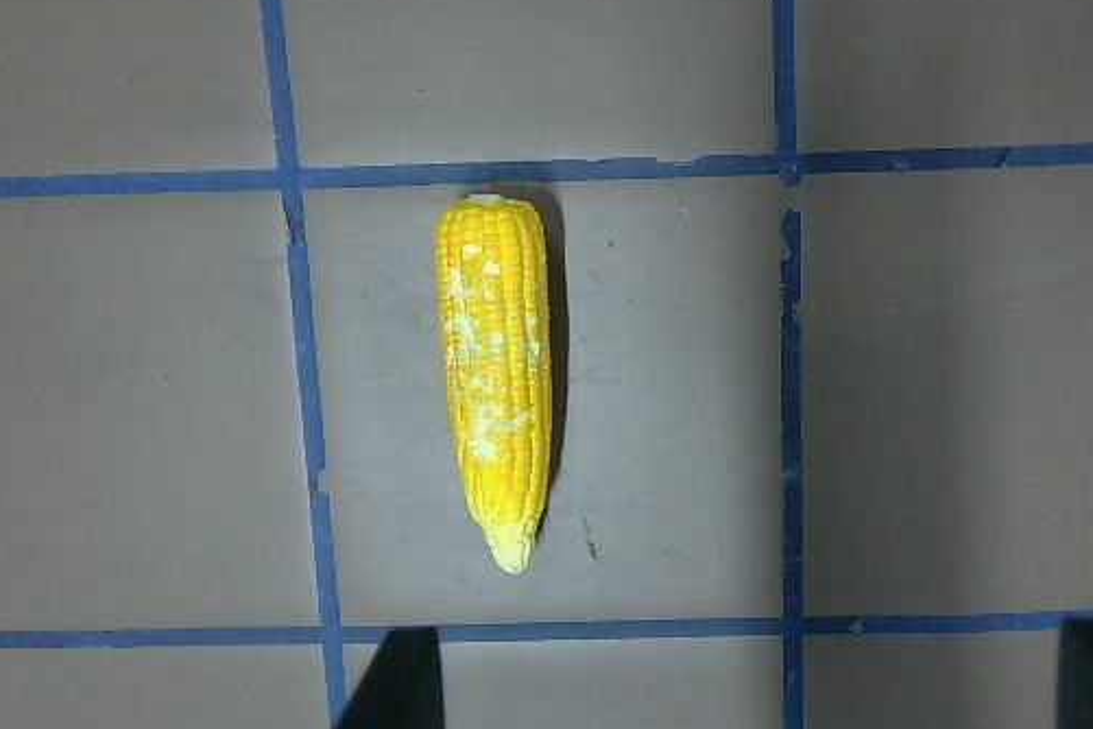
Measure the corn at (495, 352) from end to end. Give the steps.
Real span ~ 17.6 cm
Endpoints: (488, 195), (505, 567)
Span in the image = sqrt((505 - 488)**2 + (567 - 195)**2) = 372 px
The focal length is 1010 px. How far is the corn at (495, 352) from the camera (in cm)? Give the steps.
Depth = focal length * real span / span in the image = 1010 * 17.6 / 372 = 47.8 cm
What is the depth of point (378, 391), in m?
0.499
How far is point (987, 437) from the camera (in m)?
0.500
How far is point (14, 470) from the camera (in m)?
0.507
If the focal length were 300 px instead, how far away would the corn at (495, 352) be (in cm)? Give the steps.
Depth = focal length * real span / span in the image = 300 * 17.6 / 372 = 14.2 cm
